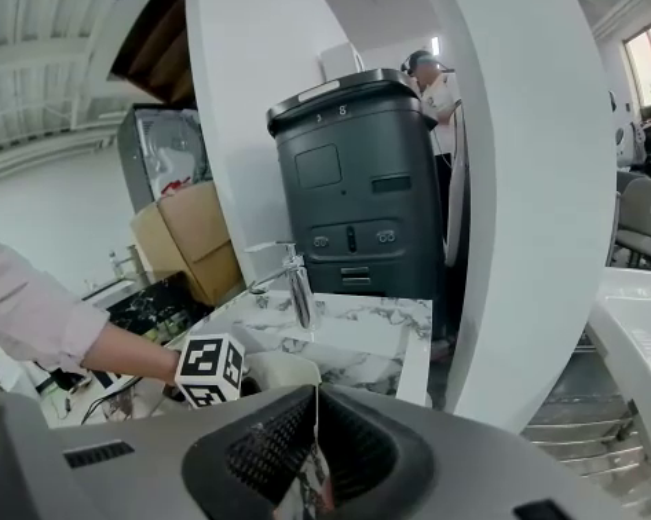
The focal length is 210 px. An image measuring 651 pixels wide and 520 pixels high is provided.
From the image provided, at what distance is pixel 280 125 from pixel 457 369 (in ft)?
3.15

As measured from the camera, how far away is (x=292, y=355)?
38.1cm

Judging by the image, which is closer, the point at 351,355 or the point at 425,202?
the point at 351,355

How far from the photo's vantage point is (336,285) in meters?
0.79

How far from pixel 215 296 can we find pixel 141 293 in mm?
305

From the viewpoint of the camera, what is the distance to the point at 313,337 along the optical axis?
14.57 inches

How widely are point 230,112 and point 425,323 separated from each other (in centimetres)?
99.9

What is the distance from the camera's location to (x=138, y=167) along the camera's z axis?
1130 millimetres

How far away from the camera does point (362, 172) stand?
0.62m

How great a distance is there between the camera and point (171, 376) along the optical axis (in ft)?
0.73

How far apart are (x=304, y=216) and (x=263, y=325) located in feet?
1.47

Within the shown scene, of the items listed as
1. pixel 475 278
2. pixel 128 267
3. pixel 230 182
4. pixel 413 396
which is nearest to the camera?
pixel 413 396

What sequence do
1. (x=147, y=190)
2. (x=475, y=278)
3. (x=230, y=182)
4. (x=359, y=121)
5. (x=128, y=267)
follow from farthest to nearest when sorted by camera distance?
(x=147, y=190) → (x=128, y=267) → (x=230, y=182) → (x=359, y=121) → (x=475, y=278)

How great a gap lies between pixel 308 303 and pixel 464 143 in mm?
931

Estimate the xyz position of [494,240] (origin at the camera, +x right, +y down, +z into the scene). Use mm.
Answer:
(253, -35, 266)

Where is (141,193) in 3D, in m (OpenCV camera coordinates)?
(-1.362, -0.533, 1.221)

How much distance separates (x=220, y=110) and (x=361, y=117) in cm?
55.8

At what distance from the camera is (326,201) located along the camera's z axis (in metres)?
0.70

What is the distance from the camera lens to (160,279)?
2.248 feet

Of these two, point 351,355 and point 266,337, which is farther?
point 266,337

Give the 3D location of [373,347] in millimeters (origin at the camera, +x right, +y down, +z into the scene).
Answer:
(80, 142, 318)

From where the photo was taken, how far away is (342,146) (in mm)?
620

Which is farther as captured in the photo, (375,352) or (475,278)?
(475,278)
